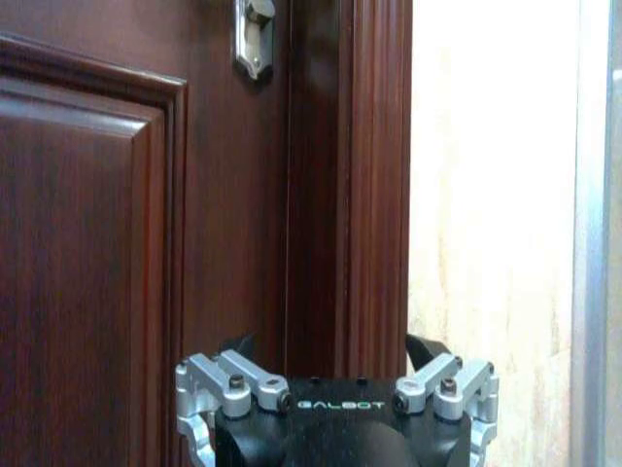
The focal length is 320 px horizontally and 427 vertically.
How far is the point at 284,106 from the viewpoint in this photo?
0.383m

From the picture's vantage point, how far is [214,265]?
349mm

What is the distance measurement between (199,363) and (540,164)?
0.597 m

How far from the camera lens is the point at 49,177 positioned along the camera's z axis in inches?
10.89

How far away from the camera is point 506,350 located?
0.486m

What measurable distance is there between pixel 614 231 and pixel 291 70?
630mm

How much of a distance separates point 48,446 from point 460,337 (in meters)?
0.460

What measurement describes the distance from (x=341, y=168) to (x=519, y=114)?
1.155 feet

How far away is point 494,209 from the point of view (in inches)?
17.99

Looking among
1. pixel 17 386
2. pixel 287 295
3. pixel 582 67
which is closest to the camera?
pixel 17 386

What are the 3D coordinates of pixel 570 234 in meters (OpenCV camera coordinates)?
(0.501, -0.004, 0.601)

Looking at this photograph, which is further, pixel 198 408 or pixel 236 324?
pixel 236 324

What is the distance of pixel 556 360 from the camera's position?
587 mm

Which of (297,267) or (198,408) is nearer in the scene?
(198,408)

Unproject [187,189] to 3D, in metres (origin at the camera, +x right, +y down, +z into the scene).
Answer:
(-0.133, -0.038, 0.333)

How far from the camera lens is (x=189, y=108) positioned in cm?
33.2

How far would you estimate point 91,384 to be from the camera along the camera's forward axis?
29.8 cm

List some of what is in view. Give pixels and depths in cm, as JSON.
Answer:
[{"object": "dark door", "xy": [116, 242], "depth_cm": 30.3}]
